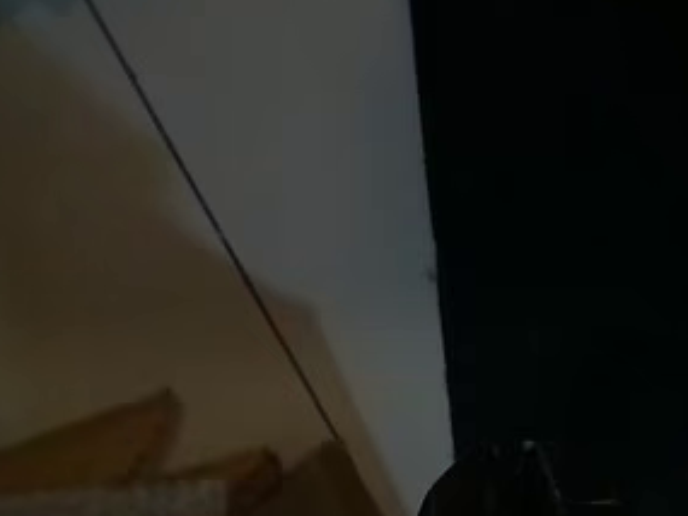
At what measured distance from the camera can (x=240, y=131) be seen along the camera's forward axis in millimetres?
663

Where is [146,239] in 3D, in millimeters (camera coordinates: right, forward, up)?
(-136, 694, 11)

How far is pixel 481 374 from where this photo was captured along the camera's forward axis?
665 mm

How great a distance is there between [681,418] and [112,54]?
45.4 cm

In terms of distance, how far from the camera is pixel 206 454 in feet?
2.373

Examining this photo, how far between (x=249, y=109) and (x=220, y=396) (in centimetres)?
20.7

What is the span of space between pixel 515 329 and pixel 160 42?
30.0 centimetres

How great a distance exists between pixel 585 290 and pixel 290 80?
0.777 feet

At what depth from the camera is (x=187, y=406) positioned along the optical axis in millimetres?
718

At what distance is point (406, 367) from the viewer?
0.682 meters

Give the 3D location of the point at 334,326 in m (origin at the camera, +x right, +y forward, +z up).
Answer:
(-0.005, 0.684, -0.049)

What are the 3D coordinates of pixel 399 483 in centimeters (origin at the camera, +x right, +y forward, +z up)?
(4.2, 70.4, -16.7)

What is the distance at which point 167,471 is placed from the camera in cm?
72.8

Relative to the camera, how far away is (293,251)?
676 millimetres

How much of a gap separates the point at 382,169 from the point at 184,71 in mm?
144

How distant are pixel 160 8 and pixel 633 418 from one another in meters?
0.416

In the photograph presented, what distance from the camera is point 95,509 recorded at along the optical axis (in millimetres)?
481

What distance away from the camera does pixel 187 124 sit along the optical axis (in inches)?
26.31
